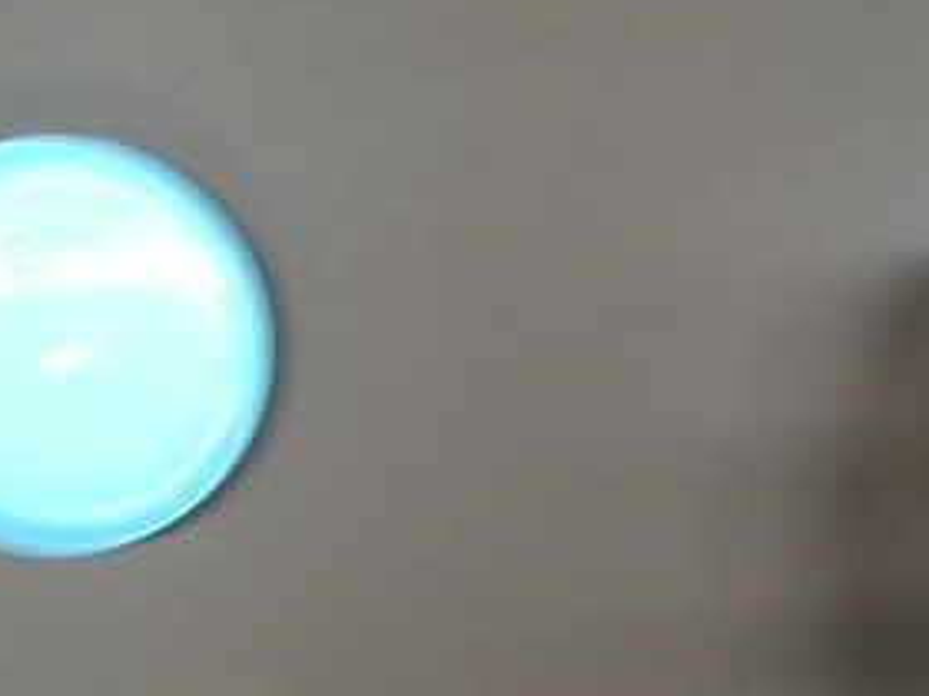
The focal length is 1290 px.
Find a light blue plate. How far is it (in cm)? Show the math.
Position in the image: (51, 309)
Edges: (53, 137), (53, 555)
Size in the image = 555 - 137 = 418 px
Actual size ≈ 18.6 cm
Depth = focal length · actual size / size in the image = 1290 · 18.6 / 418 = 57.4 cm
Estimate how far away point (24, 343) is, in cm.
57.7
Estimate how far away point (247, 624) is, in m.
0.612
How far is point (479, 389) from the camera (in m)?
0.613
